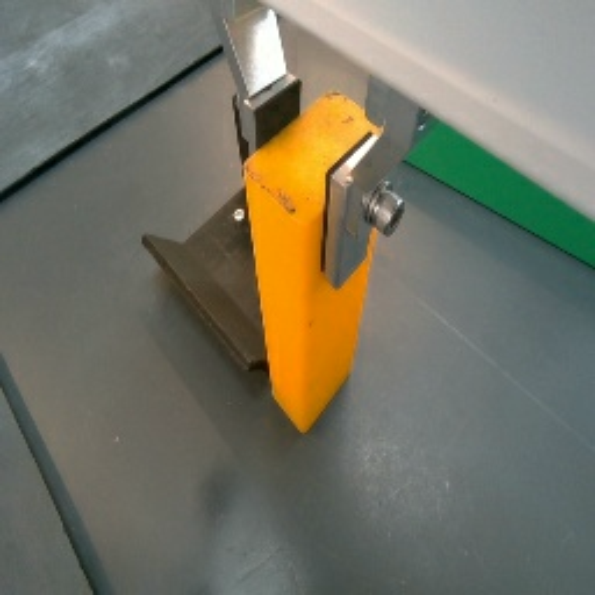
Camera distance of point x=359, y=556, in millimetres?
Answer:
~206 mm.
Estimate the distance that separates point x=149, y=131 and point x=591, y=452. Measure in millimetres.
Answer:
~429 mm.
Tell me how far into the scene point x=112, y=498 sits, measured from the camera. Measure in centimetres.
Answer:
~22.6 cm.
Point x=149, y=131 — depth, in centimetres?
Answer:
~38.7 cm.
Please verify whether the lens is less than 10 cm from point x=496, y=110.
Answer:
Yes.
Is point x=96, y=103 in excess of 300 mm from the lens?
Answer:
Yes.
